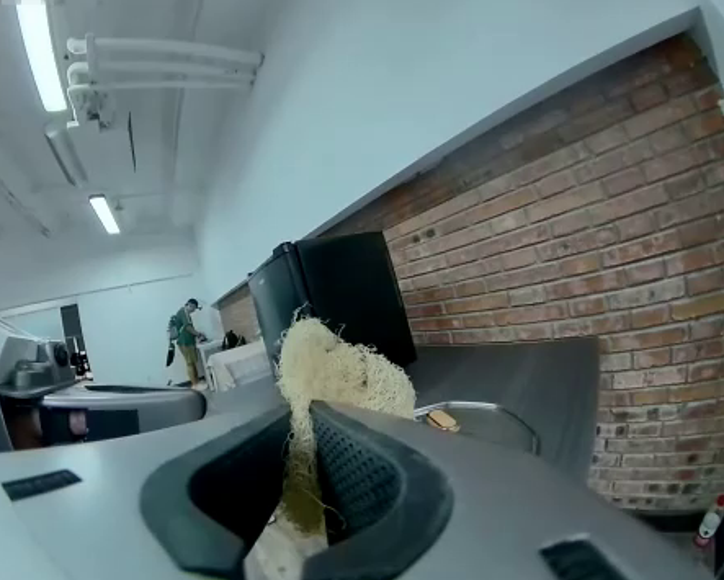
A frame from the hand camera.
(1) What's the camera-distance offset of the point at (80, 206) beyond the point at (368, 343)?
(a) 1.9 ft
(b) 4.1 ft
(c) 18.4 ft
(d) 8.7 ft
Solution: b
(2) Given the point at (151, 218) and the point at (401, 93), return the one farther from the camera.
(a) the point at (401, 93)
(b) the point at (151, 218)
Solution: b
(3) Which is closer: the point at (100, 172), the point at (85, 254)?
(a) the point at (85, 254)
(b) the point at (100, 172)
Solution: b
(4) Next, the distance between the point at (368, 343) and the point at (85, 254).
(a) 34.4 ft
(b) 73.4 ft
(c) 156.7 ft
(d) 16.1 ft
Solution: d
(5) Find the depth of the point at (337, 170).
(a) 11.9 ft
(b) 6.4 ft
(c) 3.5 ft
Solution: c
